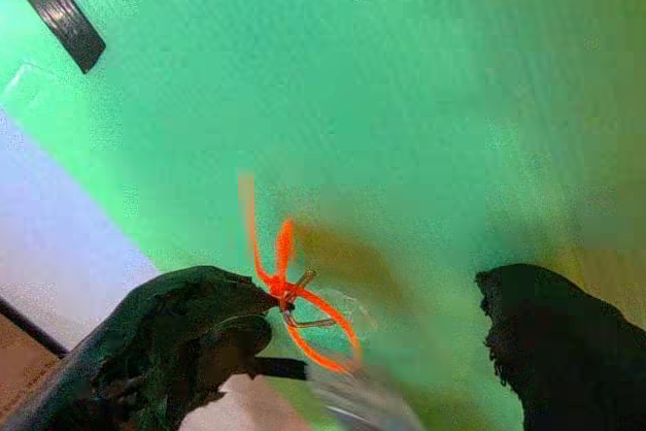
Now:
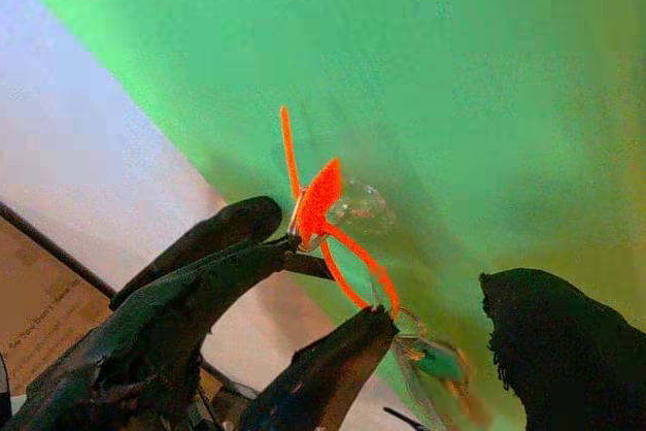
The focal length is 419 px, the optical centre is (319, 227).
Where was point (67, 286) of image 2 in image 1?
[43, 368]
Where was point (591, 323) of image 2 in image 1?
on the gripper
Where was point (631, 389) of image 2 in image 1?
on the gripper
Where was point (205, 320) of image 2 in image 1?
on the gripper
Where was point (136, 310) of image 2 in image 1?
on the gripper
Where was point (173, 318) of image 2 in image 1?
on the gripper
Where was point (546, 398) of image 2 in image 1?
on the gripper
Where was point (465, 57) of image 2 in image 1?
moved
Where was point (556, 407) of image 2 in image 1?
on the gripper
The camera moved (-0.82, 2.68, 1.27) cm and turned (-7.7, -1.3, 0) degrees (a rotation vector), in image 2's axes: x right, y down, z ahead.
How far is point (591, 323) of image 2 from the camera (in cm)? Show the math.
Same point in image 1: it moves with the camera, so can't triangulate
Estimated depth ≈ 7.3 cm
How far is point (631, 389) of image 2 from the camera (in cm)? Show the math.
Same point in image 1: it moves with the camera, so can't triangulate
Estimated depth ≈ 6.2 cm
